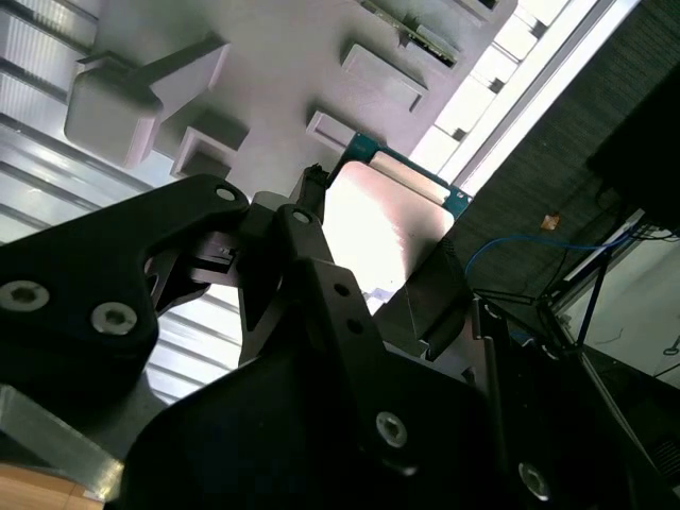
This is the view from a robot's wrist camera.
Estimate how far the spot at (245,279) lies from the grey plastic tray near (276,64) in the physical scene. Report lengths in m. 0.206 m.
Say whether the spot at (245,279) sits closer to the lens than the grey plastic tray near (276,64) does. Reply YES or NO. YES.
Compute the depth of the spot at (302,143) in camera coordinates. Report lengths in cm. 30.2 cm.
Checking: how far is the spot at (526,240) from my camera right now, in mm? 1328 mm.
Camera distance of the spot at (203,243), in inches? 4.1 in.
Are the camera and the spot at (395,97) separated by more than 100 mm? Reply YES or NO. YES.
